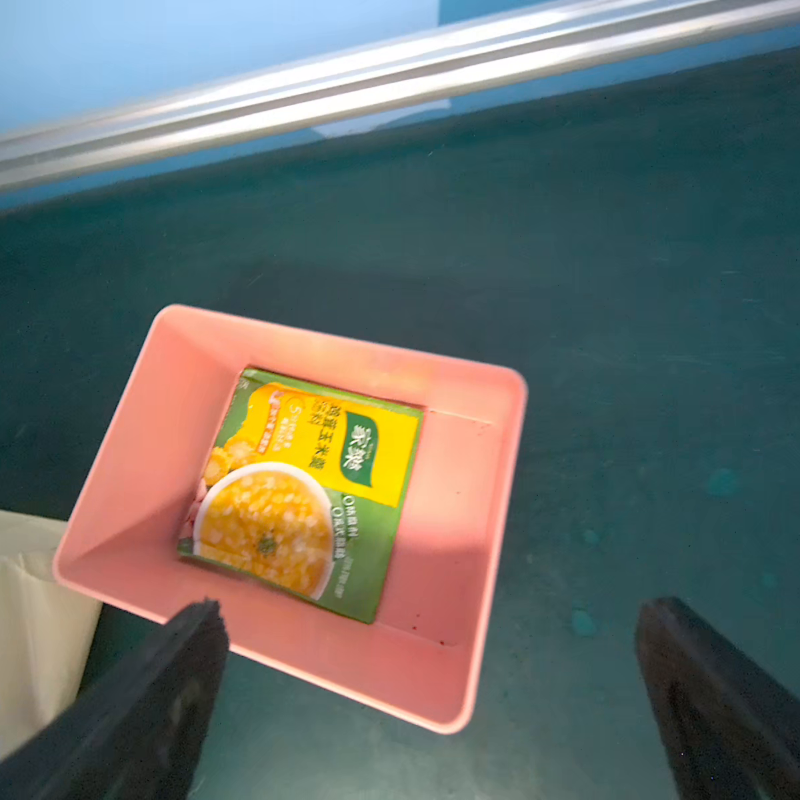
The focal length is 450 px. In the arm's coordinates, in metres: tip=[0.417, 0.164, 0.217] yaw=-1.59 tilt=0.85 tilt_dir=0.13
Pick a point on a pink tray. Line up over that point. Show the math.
Pink tray: at (403, 665)
Spot straight below the gripper: (476, 610)
Gap right in the image ≈ -0.043 m
Gap up in the image ≈ -0.028 m
Image right, in the arm's axes = (cos(yaw), sin(yaw)) = (cos(-1.59), sin(-1.59)) = (-0.019, -1.000)
Image up, in the arm's axes = (-sin(yaw), cos(yaw)) = (1.000, -0.019)
Move = gap right × image right + gap up × image up = -0.043 × (-0.019, -1.000) + (-0.028) × (1.000, -0.019) = (-0.027, 0.044) m
Target = tip + move = (0.417, 0.164) + (-0.027, 0.044) = (0.390, 0.208) m
Length of the move = √((-0.027)² + 0.044²) = 0.052 m
Lined up already (within 0.02 m)? 0.052 ≥ 0.02, so no
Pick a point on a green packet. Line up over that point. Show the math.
Green packet: at (309, 465)
Spot straight below the gripper: (476, 610)
Gap right in the image ≈ -0.117 m
Gap up in the image ≈ 0.080 m
Image right, in the arm's axes = (cos(yaw), sin(yaw)) = (cos(-1.59), sin(-1.59)) = (-0.019, -1.000)
Image up, in the arm's axes = (-sin(yaw), cos(yaw)) = (1.000, -0.019)
Move = gap right × image right + gap up × image up = -0.117 × (-0.019, -1.000) + 0.080 × (1.000, -0.019) = (0.082, 0.115) m
Target = tip + move = (0.417, 0.164) + (0.082, 0.115) = (0.499, 0.279) m
Length of the move = √(0.082² + 0.115²) = 0.141 m
Lined up already (within 0.02 m)? 0.141 ≥ 0.02, so no
